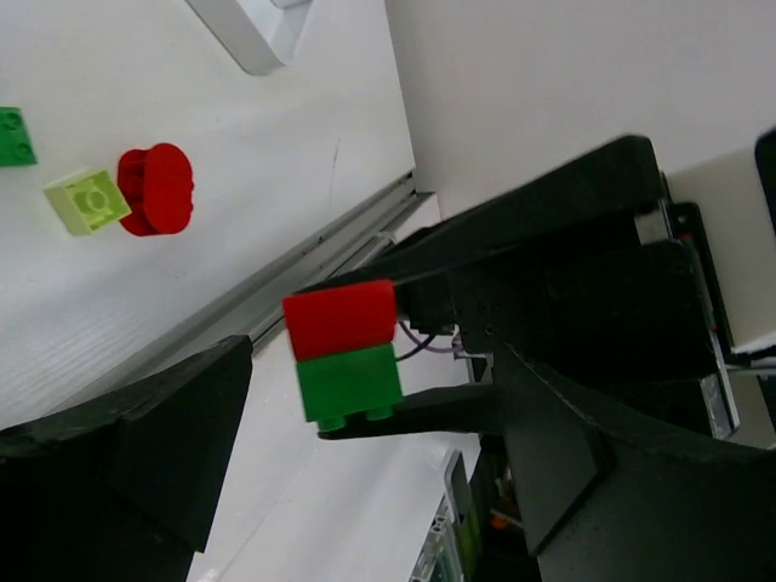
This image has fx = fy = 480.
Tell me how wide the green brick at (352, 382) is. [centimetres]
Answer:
The green brick at (352, 382): about 1.9 centimetres.
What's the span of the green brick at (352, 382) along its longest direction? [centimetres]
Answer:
Maybe 3.1 centimetres.
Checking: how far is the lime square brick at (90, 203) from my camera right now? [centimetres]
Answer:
That's 29.3 centimetres.
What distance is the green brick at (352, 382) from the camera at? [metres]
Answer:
Estimated at 0.150 metres.
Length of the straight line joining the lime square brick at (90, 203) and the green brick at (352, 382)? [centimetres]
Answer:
About 24.0 centimetres, straight-line.
